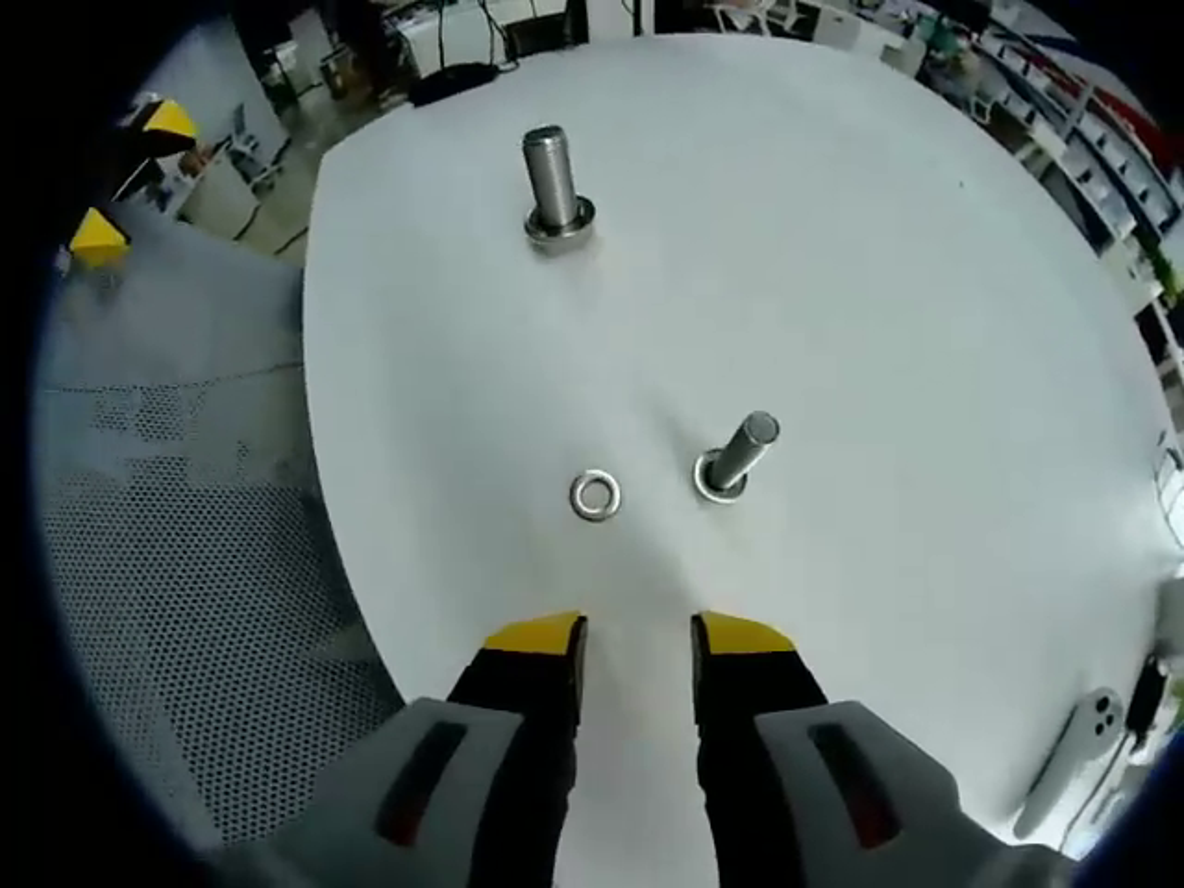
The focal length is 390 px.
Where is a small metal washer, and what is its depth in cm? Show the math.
Location: (594, 513)
Edge pixels: (570, 494), (620, 494)
Size in the image = 620 − 570 = 50 px
Actual size ≈ 1.9 cm
Depth = focal length × actual size / size in the image = 390 × 1.9 / 50 = 14.8 cm
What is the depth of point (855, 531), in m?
0.14
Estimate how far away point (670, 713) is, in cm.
12.2
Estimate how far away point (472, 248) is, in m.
0.19
